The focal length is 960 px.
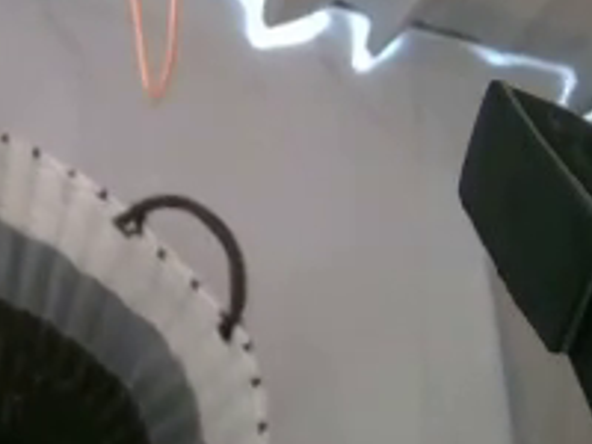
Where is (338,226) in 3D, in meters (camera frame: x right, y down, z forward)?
(0.057, 0.005, 1.533)

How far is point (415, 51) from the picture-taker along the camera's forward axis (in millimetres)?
1748

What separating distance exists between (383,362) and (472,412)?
5.46 inches

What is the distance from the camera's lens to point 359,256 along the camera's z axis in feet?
5.009

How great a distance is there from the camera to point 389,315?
59.11 inches

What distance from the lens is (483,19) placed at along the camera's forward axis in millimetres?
1747

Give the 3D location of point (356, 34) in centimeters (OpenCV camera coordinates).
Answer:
(9.7, -32.3, 170.7)

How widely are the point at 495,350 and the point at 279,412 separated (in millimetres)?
365

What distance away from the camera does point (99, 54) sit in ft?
4.912

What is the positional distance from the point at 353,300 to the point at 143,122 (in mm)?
406

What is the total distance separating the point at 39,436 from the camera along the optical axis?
1115mm

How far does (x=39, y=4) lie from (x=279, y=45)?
40.8 cm

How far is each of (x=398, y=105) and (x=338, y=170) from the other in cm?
18.1

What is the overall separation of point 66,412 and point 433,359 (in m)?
0.589

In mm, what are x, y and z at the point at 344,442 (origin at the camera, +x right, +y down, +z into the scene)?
(56, 294, 1381)

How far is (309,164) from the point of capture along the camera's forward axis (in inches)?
61.61

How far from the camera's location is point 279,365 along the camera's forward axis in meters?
1.393

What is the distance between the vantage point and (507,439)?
148.4cm
